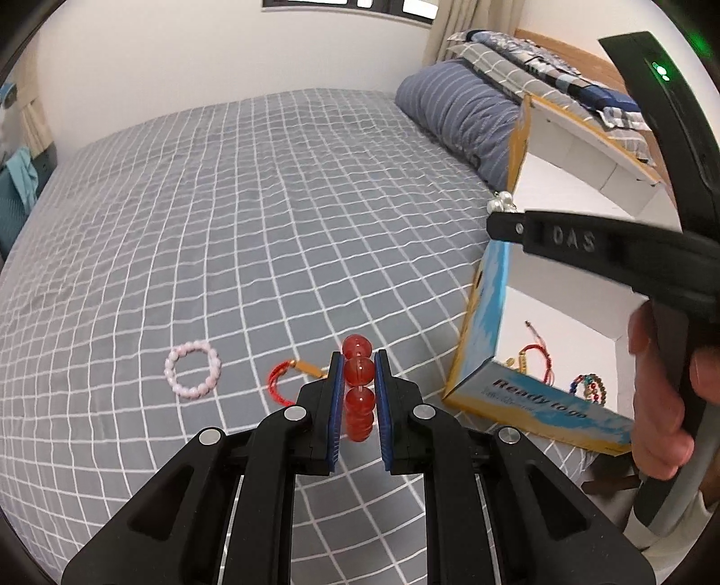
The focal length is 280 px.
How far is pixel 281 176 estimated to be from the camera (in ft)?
1.796

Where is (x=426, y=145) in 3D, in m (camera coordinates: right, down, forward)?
(0.216, -0.475, 0.765)

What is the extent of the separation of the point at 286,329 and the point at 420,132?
0.842m

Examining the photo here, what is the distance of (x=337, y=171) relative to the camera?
0.589m

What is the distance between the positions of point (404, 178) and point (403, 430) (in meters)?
0.621

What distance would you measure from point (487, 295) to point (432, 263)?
5.67 inches

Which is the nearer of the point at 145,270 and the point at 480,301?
the point at 480,301

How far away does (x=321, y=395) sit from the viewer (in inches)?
3.41

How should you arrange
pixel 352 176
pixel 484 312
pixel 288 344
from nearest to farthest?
pixel 484 312 < pixel 288 344 < pixel 352 176

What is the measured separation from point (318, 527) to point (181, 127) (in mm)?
1058

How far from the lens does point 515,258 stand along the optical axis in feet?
1.182

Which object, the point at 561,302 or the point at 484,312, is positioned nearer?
the point at 484,312

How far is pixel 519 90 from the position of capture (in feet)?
1.615

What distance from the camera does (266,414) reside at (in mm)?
249

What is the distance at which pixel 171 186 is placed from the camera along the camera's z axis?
1.651ft

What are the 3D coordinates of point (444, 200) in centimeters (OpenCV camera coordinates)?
(18.5, -20.5, 55.3)

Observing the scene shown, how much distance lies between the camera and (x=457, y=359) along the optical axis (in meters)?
0.302
